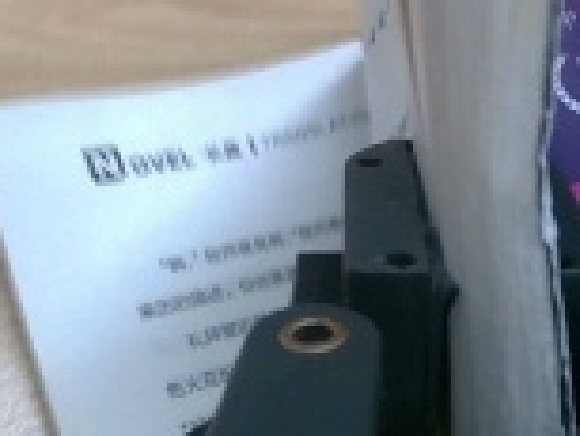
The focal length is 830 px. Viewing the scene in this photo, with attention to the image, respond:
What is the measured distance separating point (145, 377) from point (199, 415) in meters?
0.011

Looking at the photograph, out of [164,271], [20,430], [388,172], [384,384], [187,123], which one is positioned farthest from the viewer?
[187,123]

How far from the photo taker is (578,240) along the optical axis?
84 mm

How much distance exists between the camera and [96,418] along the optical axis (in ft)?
0.430

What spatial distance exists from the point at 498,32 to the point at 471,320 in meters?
0.028

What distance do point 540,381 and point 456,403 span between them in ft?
0.038

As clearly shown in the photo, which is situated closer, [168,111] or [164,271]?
[164,271]

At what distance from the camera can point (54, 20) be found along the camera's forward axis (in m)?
0.174

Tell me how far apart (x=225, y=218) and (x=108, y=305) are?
2.9 centimetres

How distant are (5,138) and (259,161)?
0.047 m

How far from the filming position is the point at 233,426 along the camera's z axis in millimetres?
65

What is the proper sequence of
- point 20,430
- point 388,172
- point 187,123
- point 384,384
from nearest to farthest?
1. point 384,384
2. point 388,172
3. point 20,430
4. point 187,123

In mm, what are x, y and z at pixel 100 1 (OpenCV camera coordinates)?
(-40, -46, 181)

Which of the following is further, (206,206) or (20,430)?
(206,206)

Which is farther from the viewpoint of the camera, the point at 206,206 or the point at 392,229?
the point at 206,206

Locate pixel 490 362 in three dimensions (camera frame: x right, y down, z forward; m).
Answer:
(0.020, 0.014, 0.078)

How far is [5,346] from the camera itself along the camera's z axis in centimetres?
13.4

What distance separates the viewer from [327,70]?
7.48 inches

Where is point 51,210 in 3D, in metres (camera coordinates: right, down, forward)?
(-0.041, -0.001, 0.148)

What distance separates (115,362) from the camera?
0.450 ft

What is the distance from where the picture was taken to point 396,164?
0.359ft

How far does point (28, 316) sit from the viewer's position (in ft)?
0.449
